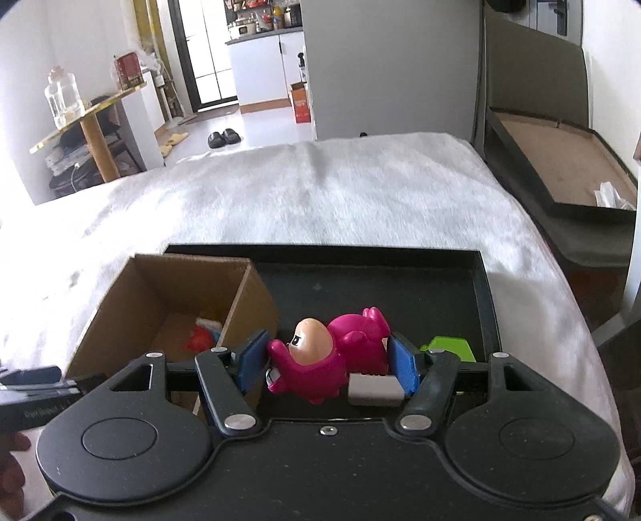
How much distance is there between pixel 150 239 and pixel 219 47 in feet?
10.19

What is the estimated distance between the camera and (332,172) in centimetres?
56.4

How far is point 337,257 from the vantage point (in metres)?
0.36

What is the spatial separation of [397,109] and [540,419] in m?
1.70

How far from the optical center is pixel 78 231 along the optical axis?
55.9 cm

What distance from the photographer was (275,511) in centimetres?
3.4

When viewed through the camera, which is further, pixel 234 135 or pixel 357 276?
pixel 234 135

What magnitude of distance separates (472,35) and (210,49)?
8.797 ft

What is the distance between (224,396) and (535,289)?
14.59 inches

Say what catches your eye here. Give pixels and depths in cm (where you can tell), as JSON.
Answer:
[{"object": "gold side table", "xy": [88, 116]}, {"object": "dark framed board", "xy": [561, 160], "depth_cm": 51.2}, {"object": "black tray", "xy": [401, 277], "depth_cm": 34.6}]

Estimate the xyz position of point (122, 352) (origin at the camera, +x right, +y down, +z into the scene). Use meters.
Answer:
(-0.216, 0.095, 0.250)

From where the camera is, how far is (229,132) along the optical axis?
196.7 cm

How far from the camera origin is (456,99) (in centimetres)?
139.2

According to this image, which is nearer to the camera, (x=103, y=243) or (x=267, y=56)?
(x=103, y=243)

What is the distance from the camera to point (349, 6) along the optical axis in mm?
1056

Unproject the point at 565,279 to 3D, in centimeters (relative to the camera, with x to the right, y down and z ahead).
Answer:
(31.7, 2.3, 30.7)

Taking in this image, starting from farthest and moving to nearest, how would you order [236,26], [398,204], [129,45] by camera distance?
1. [236,26]
2. [129,45]
3. [398,204]

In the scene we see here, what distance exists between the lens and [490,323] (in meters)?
0.27
